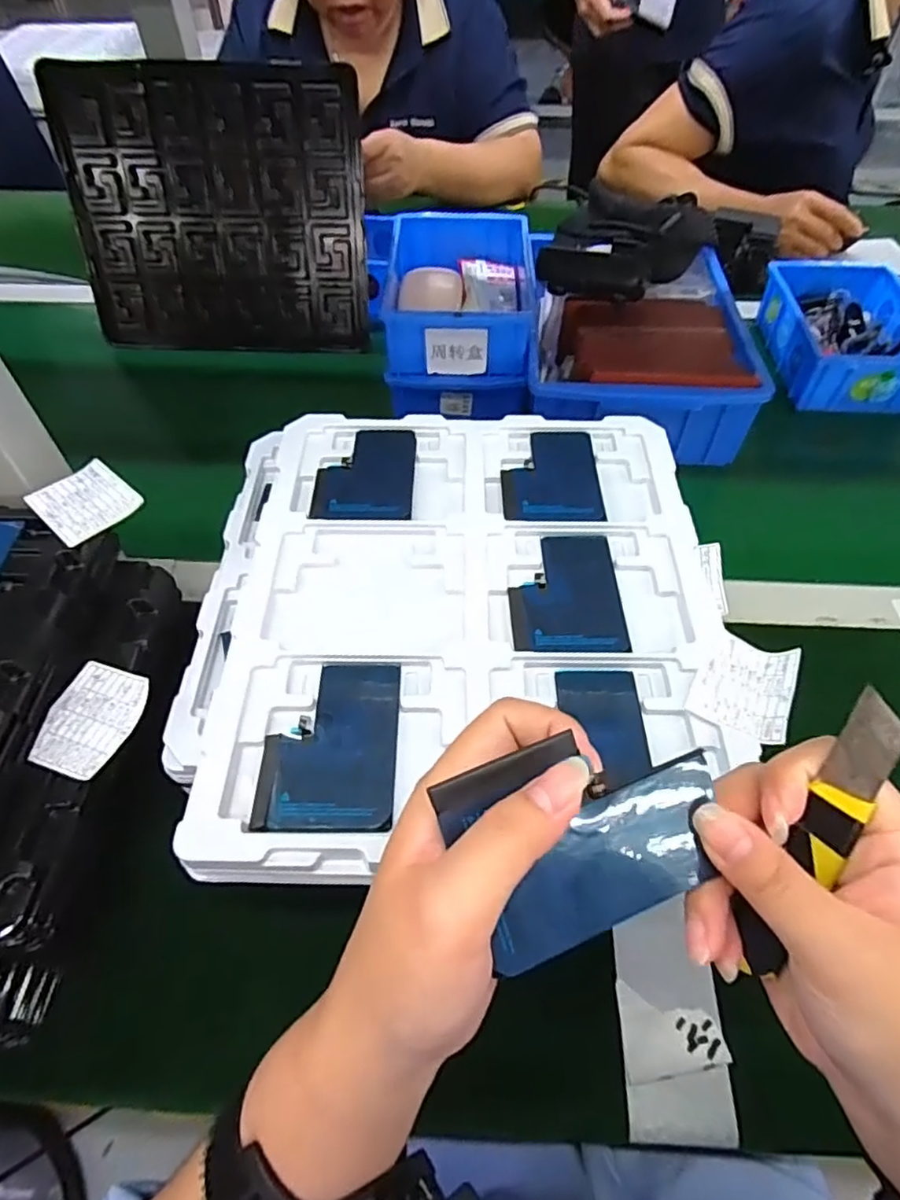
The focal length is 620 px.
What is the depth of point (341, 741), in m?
0.321
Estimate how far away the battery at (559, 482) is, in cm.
44.0
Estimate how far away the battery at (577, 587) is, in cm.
38.1
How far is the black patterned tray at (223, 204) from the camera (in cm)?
64.3
